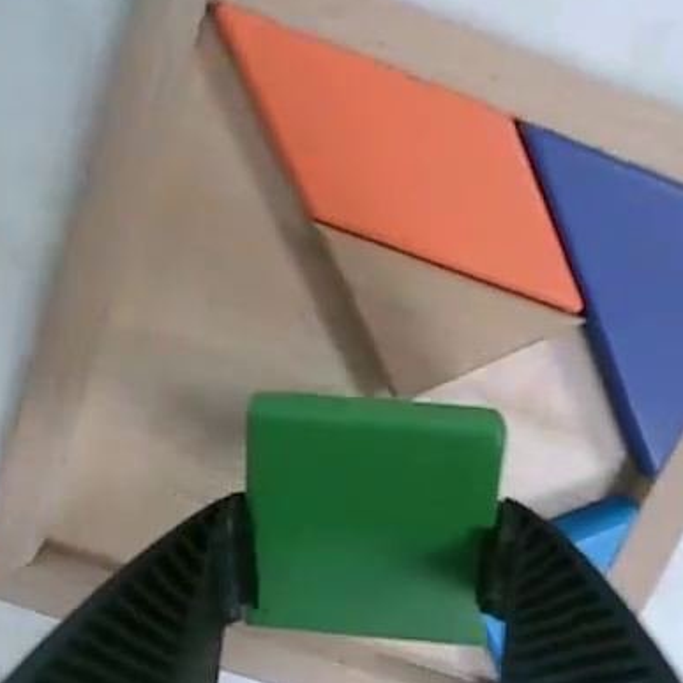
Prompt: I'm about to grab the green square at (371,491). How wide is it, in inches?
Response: 1.5

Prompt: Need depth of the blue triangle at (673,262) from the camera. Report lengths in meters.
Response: 0.137

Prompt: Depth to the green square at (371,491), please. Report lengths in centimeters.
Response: 12.3

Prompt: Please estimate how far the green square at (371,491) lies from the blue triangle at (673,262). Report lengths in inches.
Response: 2.6

